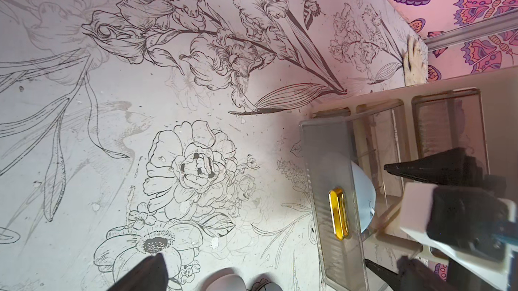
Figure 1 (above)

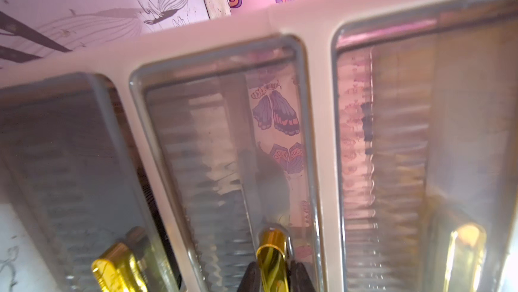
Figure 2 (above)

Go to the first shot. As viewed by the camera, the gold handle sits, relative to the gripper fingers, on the right.
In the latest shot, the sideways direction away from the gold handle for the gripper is right.
